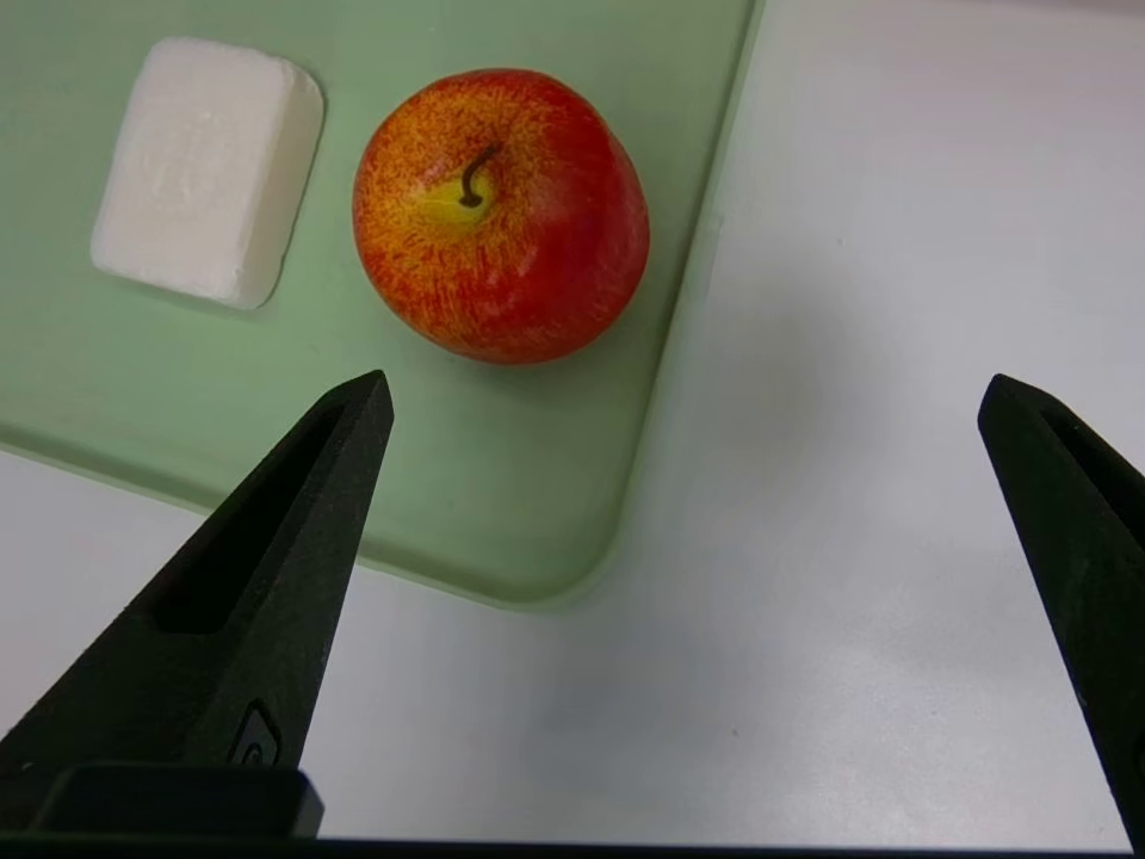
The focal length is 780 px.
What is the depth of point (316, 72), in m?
0.283
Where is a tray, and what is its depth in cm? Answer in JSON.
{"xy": [140, 385], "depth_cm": 28.6}
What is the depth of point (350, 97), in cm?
28.0
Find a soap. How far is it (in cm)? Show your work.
Position in the image: (224, 105)
Edges: (115, 143), (301, 194)
Apparent size = sqrt((301 - 115)^2 + (194 - 143)^2) = 193 px
Physical size: about 6.3 cm
Distance = focal length * physical size / apparent size = 780 * 6.3 / 193 = 25.5 cm
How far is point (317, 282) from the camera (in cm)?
27.6
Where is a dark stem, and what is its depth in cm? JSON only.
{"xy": [469, 195], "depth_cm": 20.0}
